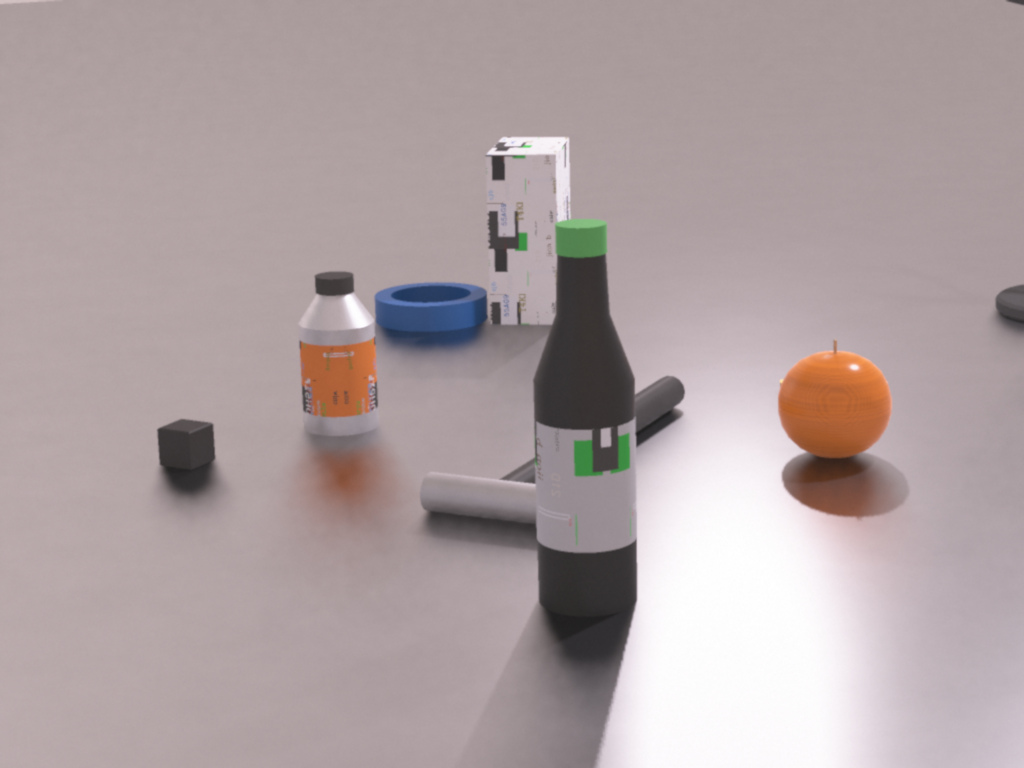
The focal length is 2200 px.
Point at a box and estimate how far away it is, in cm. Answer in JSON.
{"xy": [525, 226], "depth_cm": 202.4}
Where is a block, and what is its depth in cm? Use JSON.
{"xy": [186, 444], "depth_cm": 161.6}
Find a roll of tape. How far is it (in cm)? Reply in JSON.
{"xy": [431, 306], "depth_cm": 202.8}
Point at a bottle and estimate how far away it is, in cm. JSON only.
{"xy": [338, 360], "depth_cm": 168.5}
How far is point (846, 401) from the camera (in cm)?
156.6
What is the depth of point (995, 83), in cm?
368.3
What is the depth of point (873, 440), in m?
1.588
